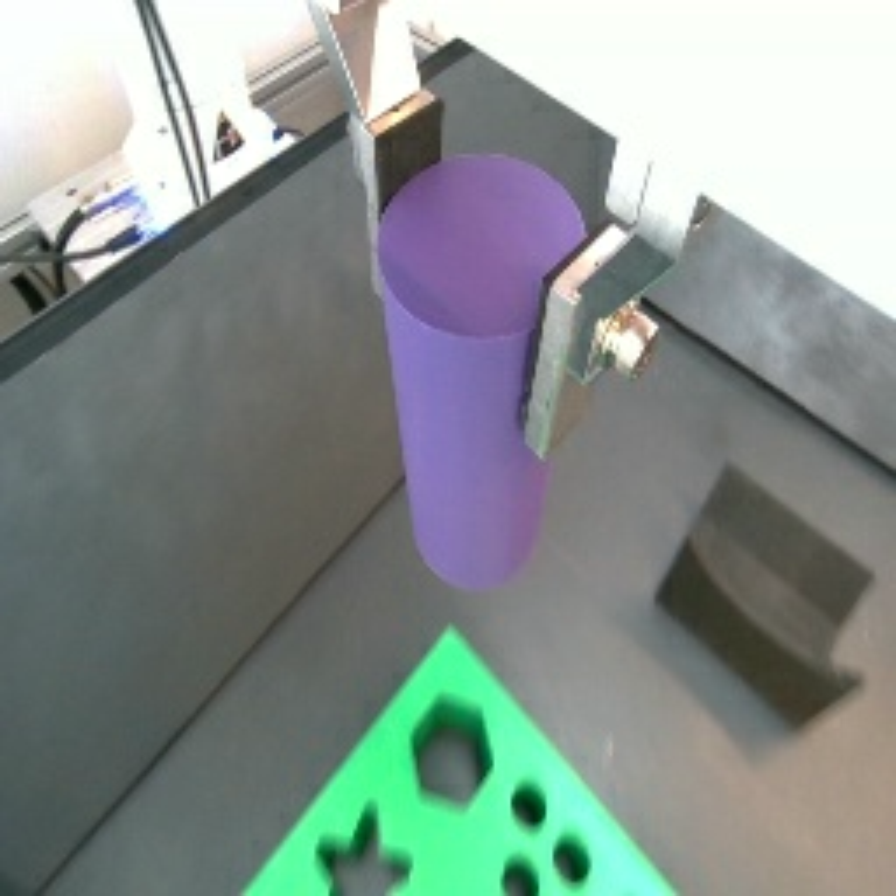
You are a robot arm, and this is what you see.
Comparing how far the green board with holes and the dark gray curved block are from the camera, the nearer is the green board with holes.
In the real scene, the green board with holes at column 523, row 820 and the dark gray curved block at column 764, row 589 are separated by 241 mm, point to point.
